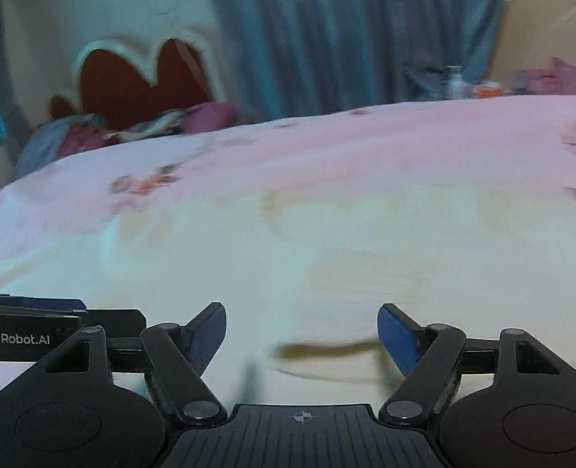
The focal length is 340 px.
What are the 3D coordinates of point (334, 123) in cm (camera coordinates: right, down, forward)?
(6.1, -14.5, 43.5)

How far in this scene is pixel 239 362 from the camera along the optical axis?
0.686ft

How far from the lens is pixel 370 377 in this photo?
0.583ft

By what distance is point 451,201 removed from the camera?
0.267 meters

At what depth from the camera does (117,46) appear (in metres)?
1.542

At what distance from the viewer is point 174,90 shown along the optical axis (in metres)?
1.622

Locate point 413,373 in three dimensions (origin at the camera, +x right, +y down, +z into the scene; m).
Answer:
(0.028, 0.032, 0.070)

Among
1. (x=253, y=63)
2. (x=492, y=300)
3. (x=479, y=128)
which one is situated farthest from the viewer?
(x=253, y=63)

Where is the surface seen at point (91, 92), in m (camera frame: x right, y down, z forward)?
(-1.211, -0.849, 1.742)

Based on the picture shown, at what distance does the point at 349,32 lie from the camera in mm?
1235

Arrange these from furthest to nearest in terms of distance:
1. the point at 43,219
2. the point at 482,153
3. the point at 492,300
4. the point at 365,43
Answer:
1. the point at 365,43
2. the point at 43,219
3. the point at 482,153
4. the point at 492,300

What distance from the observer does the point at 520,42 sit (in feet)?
3.399

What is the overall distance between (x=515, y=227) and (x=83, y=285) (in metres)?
0.407

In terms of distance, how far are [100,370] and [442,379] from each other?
0.076 metres

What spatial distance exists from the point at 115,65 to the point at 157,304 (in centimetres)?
188.2

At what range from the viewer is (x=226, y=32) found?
4.478ft

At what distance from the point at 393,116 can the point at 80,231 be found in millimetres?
442

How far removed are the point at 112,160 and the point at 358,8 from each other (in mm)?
1126

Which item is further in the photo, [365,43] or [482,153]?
[365,43]

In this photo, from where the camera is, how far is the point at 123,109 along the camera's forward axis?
5.768 ft

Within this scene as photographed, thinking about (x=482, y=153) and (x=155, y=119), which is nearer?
(x=482, y=153)

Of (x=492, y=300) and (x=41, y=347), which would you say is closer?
(x=41, y=347)

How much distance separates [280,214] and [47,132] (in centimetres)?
201.4
